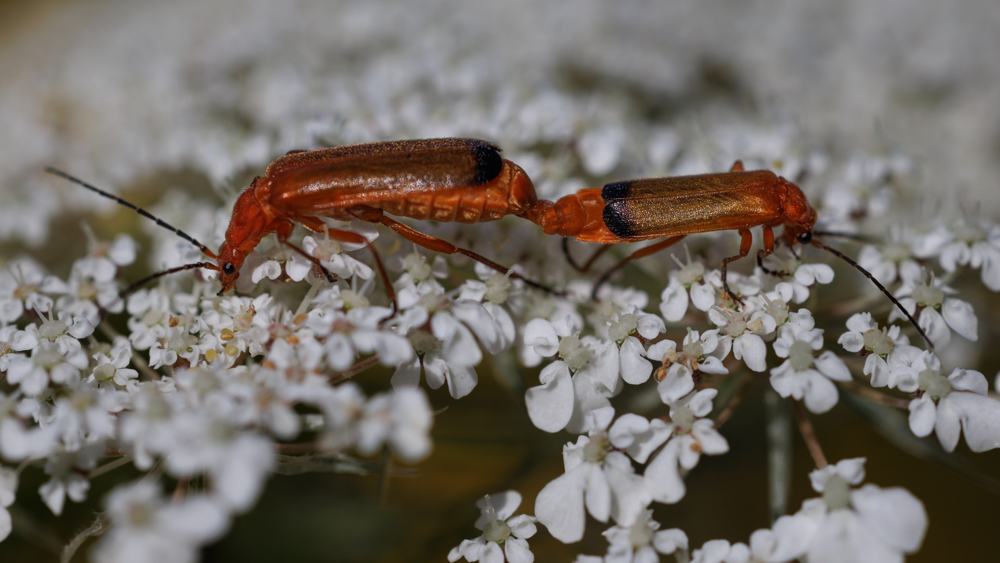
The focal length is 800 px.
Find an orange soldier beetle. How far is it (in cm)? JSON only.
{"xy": [366, 198], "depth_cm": 2.4}
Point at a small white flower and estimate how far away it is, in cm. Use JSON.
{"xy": [591, 485], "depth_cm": 2.1}
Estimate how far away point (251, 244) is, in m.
0.024
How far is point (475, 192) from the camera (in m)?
0.025
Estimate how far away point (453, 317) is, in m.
0.022
